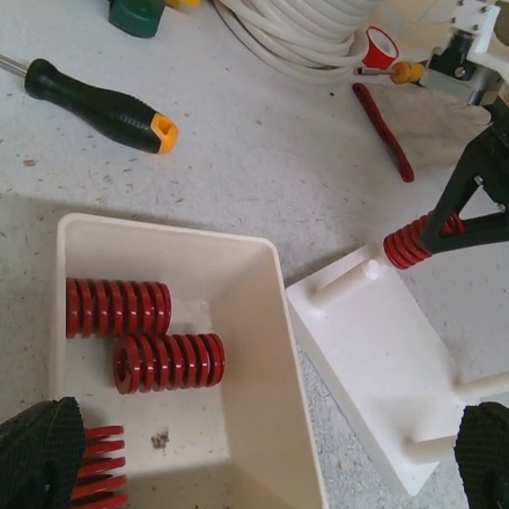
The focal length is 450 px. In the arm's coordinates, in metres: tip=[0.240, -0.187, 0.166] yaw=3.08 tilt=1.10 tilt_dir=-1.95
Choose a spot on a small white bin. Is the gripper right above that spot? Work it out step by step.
Small white bin: pixel (235, 476)
Spot straight below the gripper: (116, 489)
Offset right in the picture ≈ 0.067 m
Offset up in the picture ≈ 0.013 m
Picture right, in the arm's axes = (cos(yaw), sin(yaw)) = (cos(3.08), sin(3.08)) = (-0.998, 0.062)
Picture up, in the arm's axes = (-sin(yaw), cos(yaw)) = (-0.062, -0.998)
Move = offset right * picture right + offset up * picture up = 0.067 * (-0.998, 0.062) + 0.013 * (-0.062, -0.998) = (-0.068, -0.009) m
New position = tip + move = (0.240, -0.187) + (-0.068, -0.009) = (0.172, -0.196) m
Distance to move = sqrt((-0.068)^2 + (-0.009)^2) = 0.069 m
Lined up (within 0.02 m)? 0.069 >= 0.02, so no
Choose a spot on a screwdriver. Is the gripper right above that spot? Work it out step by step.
Screwdriver: pixel (127, 120)
Spot straight below the gripper: (116, 489)
Offset right in the picture ≈ -0.033 m, ignoring height (the point only appears right of the landing spot because of the viewpoint)
Offset up in the picture ≈ 0.213 m
Picture right, in the arm's axes = (cos(yaw), sin(yaw)) = (cos(3.08), sin(3.08)) = (-0.998, 0.062)
Picture up, in the arm's axes = (-sin(yaw), cos(yaw)) = (-0.062, -0.998)
Move = offset right * picture right + offset up * picture up = -0.033 * (-0.998, 0.062) + 0.213 * (-0.062, -0.998) = (0.020, -0.215) m
New position = tip + move = (0.240, -0.187) + (0.020, -0.215) = (0.260, -0.402) m
Distance to move = sqrt(0.020^2 + (-0.215)^2) = 0.216 m
Lined up (within 0.02 m)? 0.216 >= 0.02, so no
